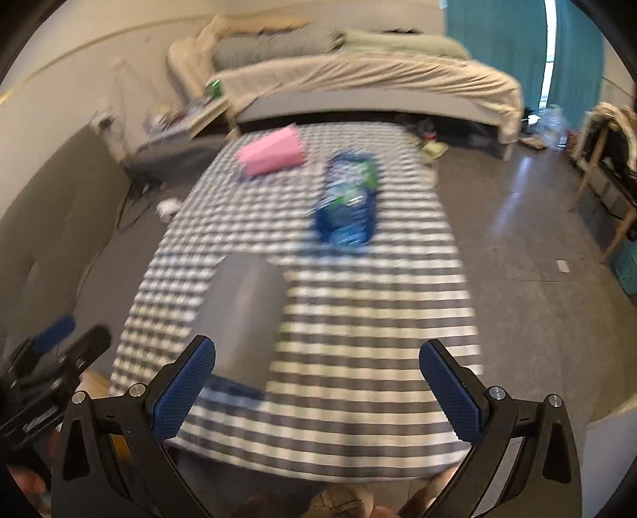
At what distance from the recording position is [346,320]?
217 millimetres

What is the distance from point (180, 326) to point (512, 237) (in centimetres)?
121.5

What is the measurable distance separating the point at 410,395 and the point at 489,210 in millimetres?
1161

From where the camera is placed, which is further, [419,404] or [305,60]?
[305,60]

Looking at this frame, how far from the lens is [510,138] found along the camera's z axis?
3.380ft

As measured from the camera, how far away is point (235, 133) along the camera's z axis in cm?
127.9

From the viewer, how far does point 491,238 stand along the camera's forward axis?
2.836 ft

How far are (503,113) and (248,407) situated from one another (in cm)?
175.1

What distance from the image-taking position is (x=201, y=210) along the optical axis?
346mm

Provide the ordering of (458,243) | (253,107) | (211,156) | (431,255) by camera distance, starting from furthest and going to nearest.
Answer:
1. (253,107)
2. (458,243)
3. (211,156)
4. (431,255)

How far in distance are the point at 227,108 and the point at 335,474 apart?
1594 millimetres

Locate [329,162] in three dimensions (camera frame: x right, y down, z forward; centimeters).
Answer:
(1.4, -12.4, 27.1)

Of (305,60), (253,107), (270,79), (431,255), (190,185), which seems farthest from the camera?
(253,107)

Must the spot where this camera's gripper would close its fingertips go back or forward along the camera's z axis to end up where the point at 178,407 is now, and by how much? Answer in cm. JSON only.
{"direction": "back", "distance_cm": 6.2}

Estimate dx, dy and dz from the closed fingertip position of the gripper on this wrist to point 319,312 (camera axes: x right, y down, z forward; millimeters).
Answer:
(1, 5, 96)

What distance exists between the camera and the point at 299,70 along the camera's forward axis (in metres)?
1.053

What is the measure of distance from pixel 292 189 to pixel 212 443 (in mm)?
330

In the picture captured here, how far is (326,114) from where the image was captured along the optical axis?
137.9 cm

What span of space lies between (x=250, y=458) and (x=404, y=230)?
0.280 m

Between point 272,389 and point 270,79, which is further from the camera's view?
point 270,79

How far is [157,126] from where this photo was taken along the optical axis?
2.848ft

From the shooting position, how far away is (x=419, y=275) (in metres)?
0.234

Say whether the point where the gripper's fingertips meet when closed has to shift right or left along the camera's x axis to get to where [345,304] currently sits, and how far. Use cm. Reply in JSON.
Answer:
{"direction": "right", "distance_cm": 2.4}

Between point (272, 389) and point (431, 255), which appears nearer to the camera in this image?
point (272, 389)

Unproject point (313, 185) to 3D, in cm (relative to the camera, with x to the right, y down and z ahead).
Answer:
(-0.7, -12.0, 34.4)

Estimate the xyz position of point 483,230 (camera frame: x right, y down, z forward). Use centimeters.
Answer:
(73.0, -16.6, 89.5)

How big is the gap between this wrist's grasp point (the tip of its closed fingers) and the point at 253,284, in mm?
76
